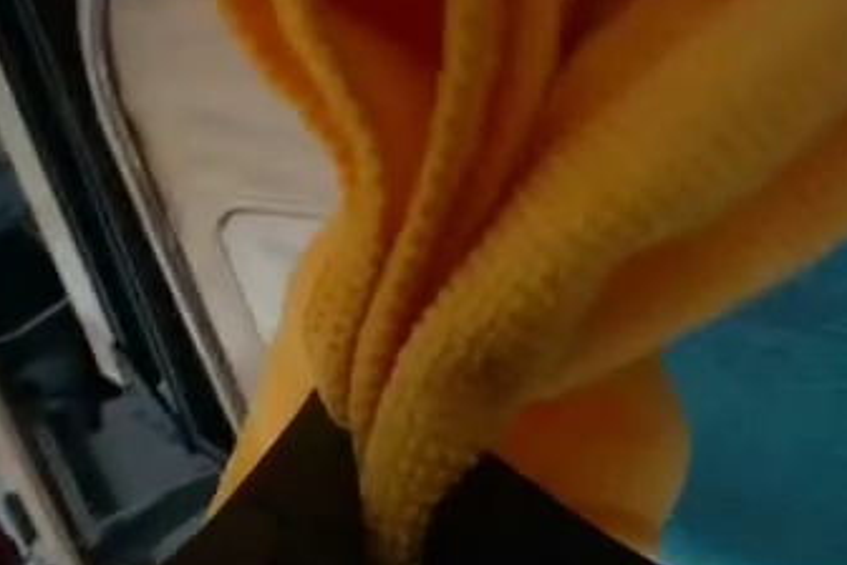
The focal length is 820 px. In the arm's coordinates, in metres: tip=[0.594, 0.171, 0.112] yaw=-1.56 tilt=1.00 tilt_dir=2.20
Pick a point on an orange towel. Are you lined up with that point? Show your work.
Orange towel: pixel (379, 457)
Spot straight below the gripper: (764, 149)
Error right in the picture ≈ 0.011 m, ignoring height (the point only appears left of the landing spot because of the viewpoint)
Error up in the picture ≈ 0.022 m, ignoring height (the point only appears below the landing spot because of the viewpoint)
Picture right, in the arm's axes = (cos(yaw), sin(yaw)) = (cos(-1.56), sin(-1.56)) = (0.011, -1.000)
Picture up, in the arm's axes = (-sin(yaw), cos(yaw)) = (1.000, 0.011)
Move = error right · picture right + error up · picture up = 0.011 · (0.011, -1.000) + 0.022 · (1.000, 0.011) = (0.022, -0.011) m
Target = tip + move = (0.594, 0.171) + (0.022, -0.011) = (0.616, 0.160) m
Distance to move = √(0.022² + (-0.011)²) = 0.025 m
Lined up (within 0.02 m)? 0.025 ≥ 0.02, so no
